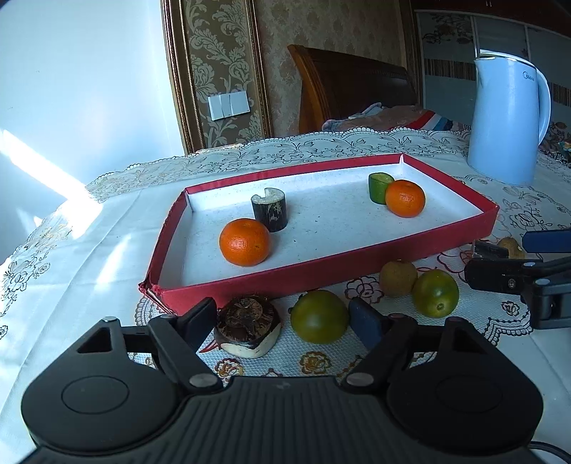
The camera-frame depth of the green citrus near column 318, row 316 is 14.4 centimetres.
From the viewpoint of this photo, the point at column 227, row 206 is 33.2 centimetres away.
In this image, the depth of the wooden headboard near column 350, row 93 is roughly 130.0 centimetres.
